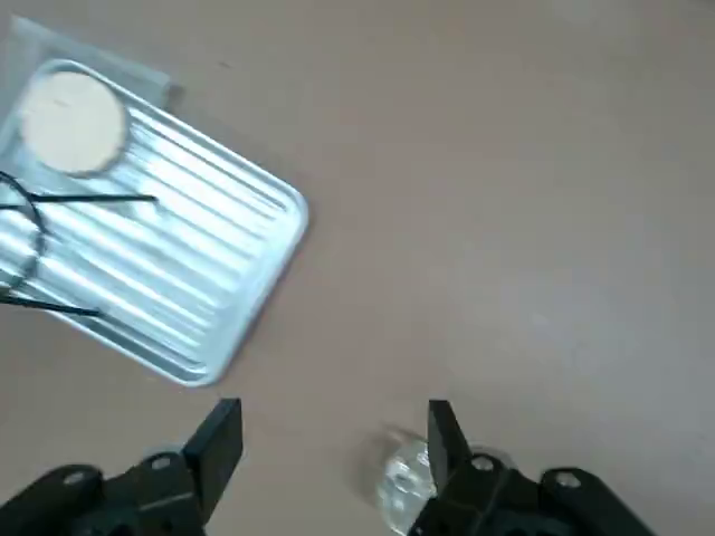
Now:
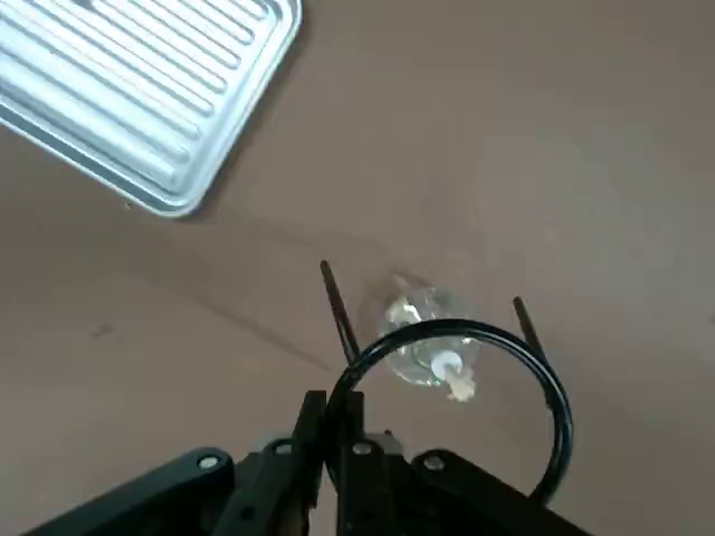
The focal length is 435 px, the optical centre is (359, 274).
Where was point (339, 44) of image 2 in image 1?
[338, 236]
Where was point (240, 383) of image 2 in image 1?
out of view
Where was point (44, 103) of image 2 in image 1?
[88, 291]
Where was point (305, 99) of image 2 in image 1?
[310, 281]
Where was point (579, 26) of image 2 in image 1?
[535, 216]
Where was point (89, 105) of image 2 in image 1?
[127, 291]
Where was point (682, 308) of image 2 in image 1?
[655, 447]
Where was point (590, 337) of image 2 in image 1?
hidden
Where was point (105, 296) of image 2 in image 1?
[127, 456]
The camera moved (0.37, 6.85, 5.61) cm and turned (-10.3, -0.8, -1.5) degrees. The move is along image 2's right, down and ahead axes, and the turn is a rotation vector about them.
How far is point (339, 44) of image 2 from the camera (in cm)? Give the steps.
Match in image 1: (338, 236)
Lens distortion: small
Corrected for the turn = (338, 236) rotated by (10.3, 0.8, 1.5) degrees = (346, 155)
Disparity in y = 155 - 44 = 111 px
Pixels from centre = 155 - 274 = -119 px
Depth = (focal length * move down - pixels from centre * move ahead) / disparity = (435 * 6.85 - (-119) * 5.61) / 111 = (2979.75 - (-667.59)) / 111 = 3647.34 / 111 = 32.9 cm
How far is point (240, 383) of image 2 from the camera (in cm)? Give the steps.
Match in image 1: out of view, so can't triangulate
Depth ~ 37.9 cm
